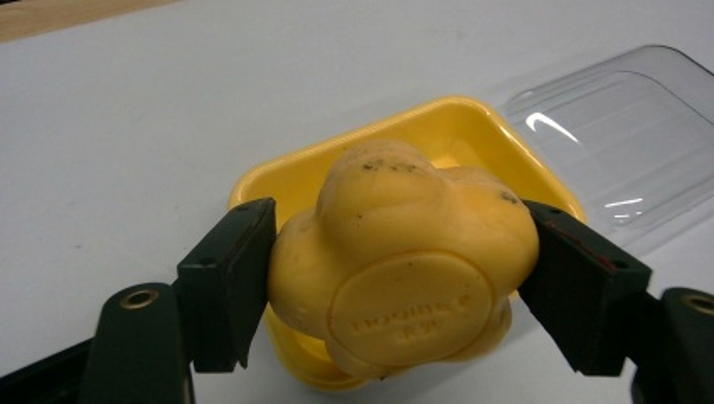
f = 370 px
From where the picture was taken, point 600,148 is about 20.9 centimeters away.
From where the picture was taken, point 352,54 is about 24.5 centimeters away.
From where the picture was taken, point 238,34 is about 25.3 centimeters away.
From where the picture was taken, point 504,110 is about 22.2 centimeters away.
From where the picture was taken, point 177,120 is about 21.3 centimeters away.
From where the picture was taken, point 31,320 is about 15.5 centimeters away.
